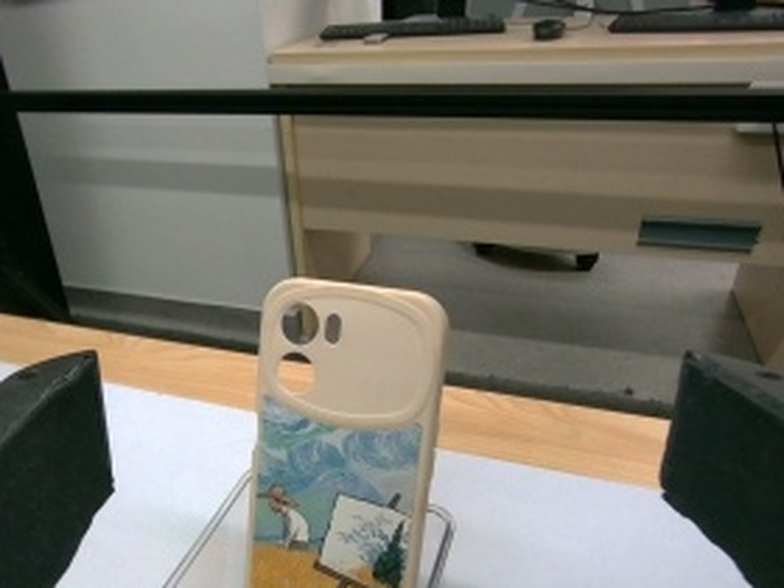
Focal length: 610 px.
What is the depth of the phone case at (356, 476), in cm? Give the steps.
Actual size ≈ 8.0 cm
Endpoints: (252, 469), (428, 482)
Apparent size = √((428 - 252)² + (482 - 469)²) = 176 px
Distance = focal length · actual size / apparent size = 610 · 8.0 / 176 = 27.7 cm
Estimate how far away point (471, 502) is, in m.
0.355
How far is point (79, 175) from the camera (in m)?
1.710
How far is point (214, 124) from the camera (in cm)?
148.2
